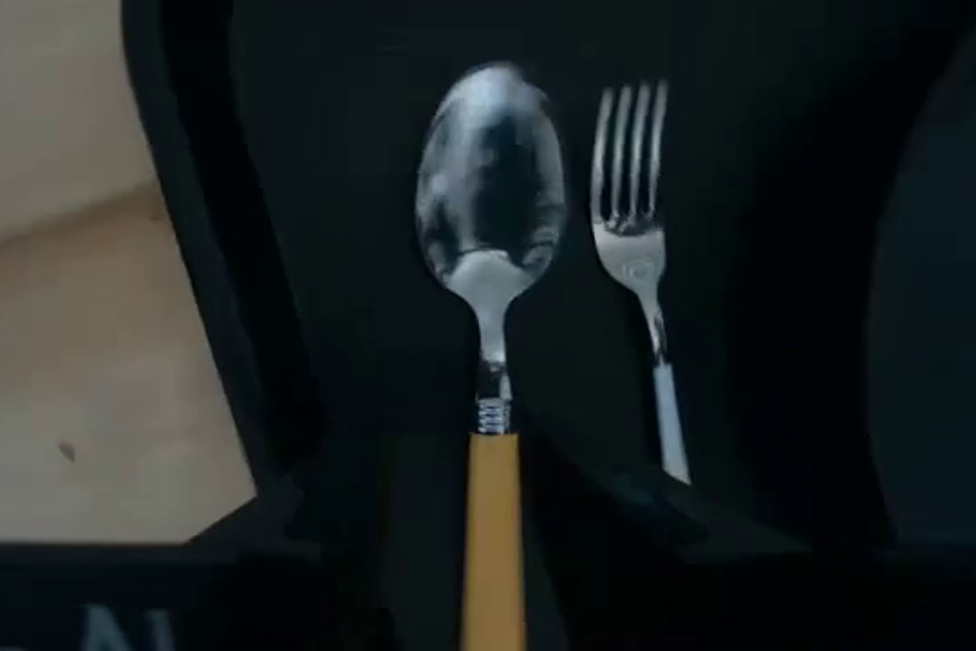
Operator: At what distance from the camera does the spoon appear?
Robot: approximately 14.5 cm
Operator: Gripper aimed at the spoon, within 2.2 cm? Reply YES or NO.
Robot: NO
Operator: In the gripper's frame, what is the left/right and up/down move toward the fork?
Robot: 4.6 cm right / 5.4 cm up
Operator: Say the depth of the fork.
Robot: approximately 15.2 cm
